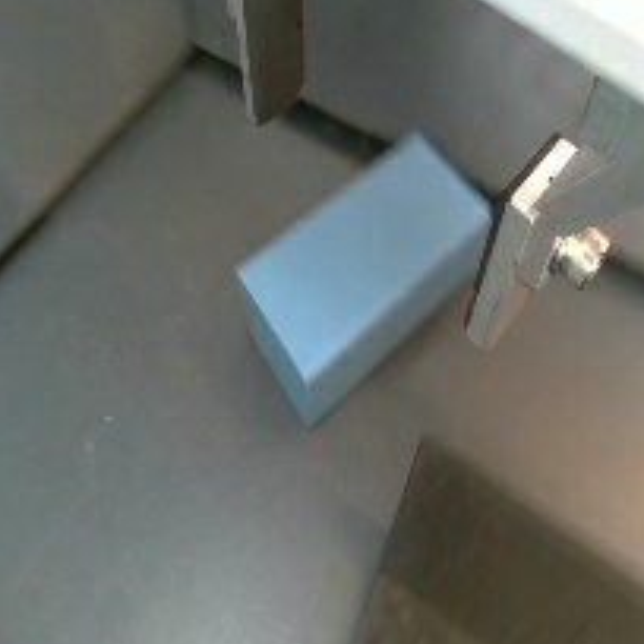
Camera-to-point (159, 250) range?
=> That's 24.4 centimetres.
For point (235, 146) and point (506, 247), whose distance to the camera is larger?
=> Point (235, 146) is further.
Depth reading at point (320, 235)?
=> The camera is 20.6 centimetres from point (320, 235).
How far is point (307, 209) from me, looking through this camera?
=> Depth: 25.4 centimetres.
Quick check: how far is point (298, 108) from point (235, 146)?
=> 4.2 centimetres or so.
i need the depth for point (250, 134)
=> Estimated at 27.9 centimetres.
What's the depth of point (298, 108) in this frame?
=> Close to 28.8 centimetres.
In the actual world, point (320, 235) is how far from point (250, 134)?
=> roughly 9.8 centimetres
